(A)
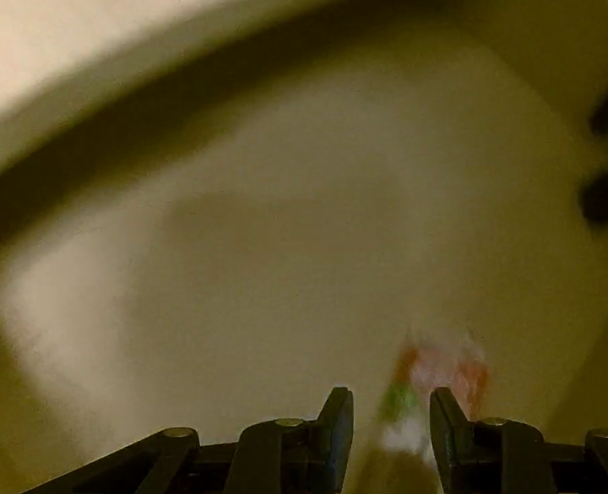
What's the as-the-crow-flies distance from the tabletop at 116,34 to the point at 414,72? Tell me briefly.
I get 21.5 cm.
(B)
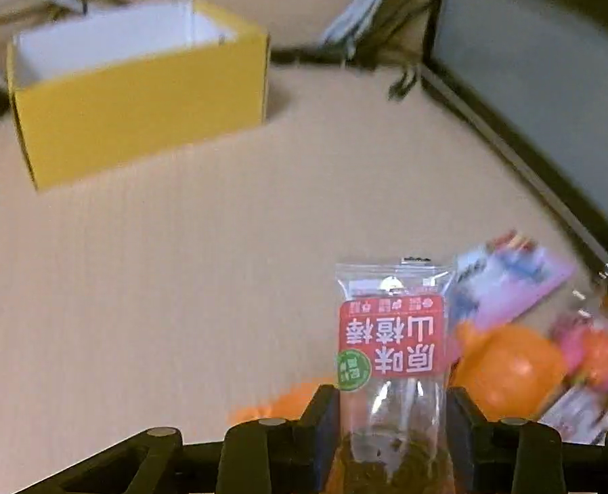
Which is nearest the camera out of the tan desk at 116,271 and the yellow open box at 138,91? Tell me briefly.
the tan desk
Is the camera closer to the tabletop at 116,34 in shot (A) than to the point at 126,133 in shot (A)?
Yes
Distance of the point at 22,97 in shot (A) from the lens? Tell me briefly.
Roughly 11.5 cm.
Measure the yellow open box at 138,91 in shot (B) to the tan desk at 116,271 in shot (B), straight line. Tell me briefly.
Best guess: 13.1 cm.
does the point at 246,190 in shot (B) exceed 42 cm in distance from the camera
No
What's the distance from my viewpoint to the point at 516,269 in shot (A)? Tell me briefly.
It's 24.5 cm away.
